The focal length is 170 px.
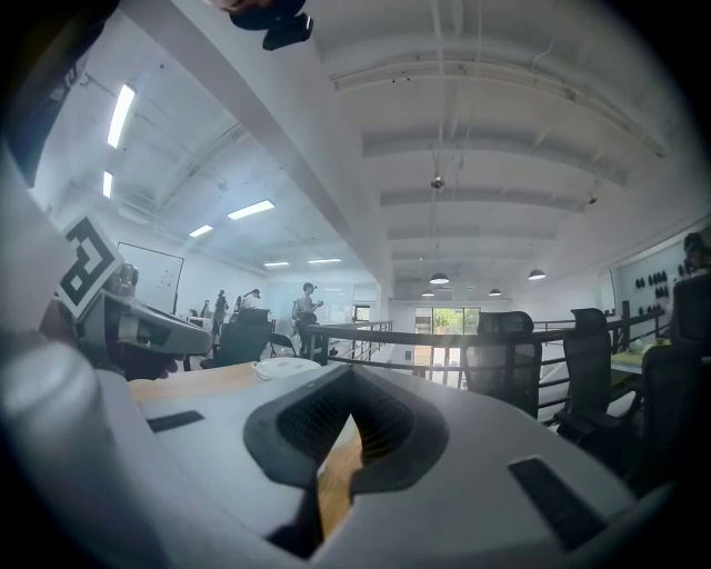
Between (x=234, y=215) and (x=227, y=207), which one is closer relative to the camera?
(x=234, y=215)

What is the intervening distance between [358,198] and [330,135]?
1.010 m

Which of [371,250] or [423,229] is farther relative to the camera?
[423,229]

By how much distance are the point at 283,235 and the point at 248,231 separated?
4.060 ft

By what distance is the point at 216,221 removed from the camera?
13.623 ft

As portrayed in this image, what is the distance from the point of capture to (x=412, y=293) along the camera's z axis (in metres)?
6.215

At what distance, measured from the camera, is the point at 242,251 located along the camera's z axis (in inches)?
245.35

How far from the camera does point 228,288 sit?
5.598 metres

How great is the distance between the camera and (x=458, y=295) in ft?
18.927

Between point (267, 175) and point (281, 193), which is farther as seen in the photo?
point (281, 193)

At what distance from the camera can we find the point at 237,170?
2510 mm

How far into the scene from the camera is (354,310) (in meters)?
6.146

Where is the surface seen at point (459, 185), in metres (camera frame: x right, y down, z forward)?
(2.144, -2.001, 2.860)

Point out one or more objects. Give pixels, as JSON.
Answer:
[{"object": "lid", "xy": [286, 367]}]

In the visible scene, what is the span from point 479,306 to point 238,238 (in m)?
9.398

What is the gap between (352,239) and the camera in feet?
7.516

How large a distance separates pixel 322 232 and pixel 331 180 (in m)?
3.809

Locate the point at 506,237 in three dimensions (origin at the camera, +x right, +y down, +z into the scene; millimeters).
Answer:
(4383, -1293, 3829)
